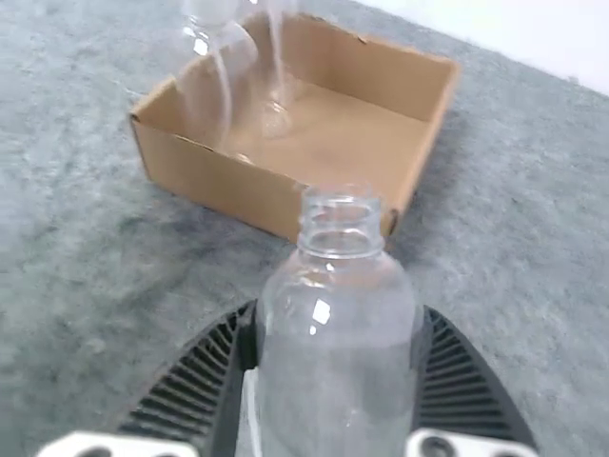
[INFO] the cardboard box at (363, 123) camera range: 32.3 centimetres
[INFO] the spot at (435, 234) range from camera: 26.5 centimetres
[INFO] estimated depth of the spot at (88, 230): 24.3 centimetres
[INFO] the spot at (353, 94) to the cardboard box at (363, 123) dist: 3.1 centimetres
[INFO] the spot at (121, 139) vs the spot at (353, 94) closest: The spot at (121, 139)
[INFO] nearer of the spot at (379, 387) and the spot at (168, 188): The spot at (379, 387)
